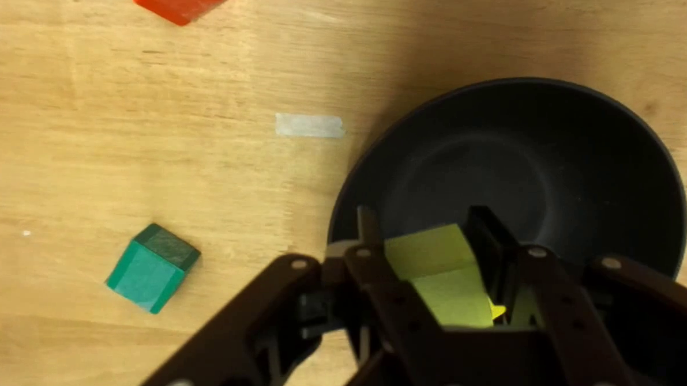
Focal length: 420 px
Question: Is the yellow-green block seen at <451, 276> more remote from the camera than the spot at <402, 96>? (yes/no)
Answer: no

Question: Tell me how far into the scene the spot at <247, 307> sits, measured from the camera. [millimetres] A rough figure will do.
Answer: 99mm

Question: What distance is the spot at <253, 42> from the camera at, in millimetres? A rough figure will do.
Answer: 244mm

Question: Based on this photo, what's the distance between the spot at <402, 96> and the yellow-green block seen at <451, 276>, in millimetres? A rough figure will do.
Answer: 143mm

Question: Can you tell how much farther the camera is from the spot at <126, 157> than from the spot at <427, 382>, in millimetres? A rough figure will do.
Answer: 202mm

